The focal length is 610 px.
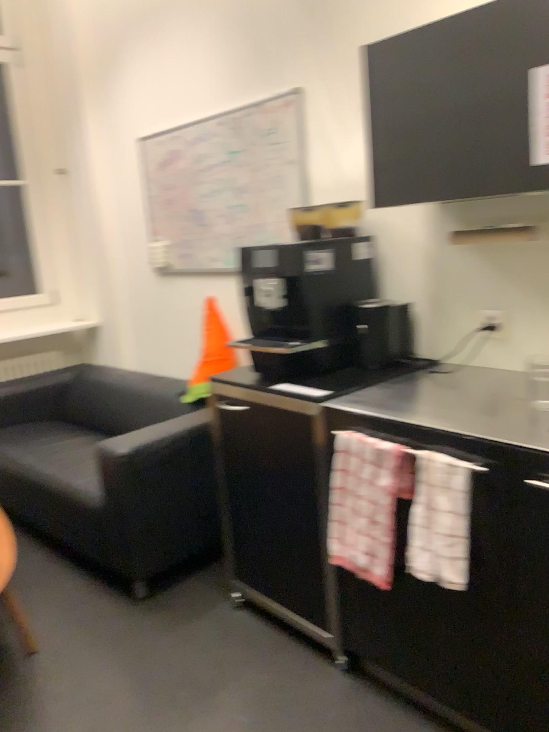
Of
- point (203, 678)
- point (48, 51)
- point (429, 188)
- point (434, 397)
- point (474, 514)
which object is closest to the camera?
point (474, 514)

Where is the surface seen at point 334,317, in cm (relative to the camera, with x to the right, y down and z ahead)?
(22, -14, 218)

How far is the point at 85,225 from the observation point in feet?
11.8

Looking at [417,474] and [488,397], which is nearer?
[417,474]

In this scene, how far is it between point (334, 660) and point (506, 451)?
101 cm

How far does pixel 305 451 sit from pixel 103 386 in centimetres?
182

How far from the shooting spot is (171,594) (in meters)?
2.45

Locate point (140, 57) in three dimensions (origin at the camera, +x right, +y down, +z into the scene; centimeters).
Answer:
(-73, -164, 334)

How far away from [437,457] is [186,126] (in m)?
2.12

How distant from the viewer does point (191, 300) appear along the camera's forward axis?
316 centimetres

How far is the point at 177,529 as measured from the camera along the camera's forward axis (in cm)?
241

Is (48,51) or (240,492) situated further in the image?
(48,51)

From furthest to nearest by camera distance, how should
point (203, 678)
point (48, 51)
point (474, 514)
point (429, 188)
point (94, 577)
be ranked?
point (48, 51) → point (94, 577) → point (203, 678) → point (429, 188) → point (474, 514)

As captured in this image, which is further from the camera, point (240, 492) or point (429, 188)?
point (240, 492)

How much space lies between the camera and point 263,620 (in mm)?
2211

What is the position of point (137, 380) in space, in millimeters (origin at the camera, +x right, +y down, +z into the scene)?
(-755, 124, 3404)

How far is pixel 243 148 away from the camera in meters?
2.74

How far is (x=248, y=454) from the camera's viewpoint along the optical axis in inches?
78.4

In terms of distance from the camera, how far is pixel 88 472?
2.74 meters

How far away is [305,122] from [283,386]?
3.81 feet

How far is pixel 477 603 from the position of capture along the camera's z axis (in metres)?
1.52

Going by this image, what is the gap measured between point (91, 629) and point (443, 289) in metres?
1.78

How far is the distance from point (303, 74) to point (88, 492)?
1920 mm
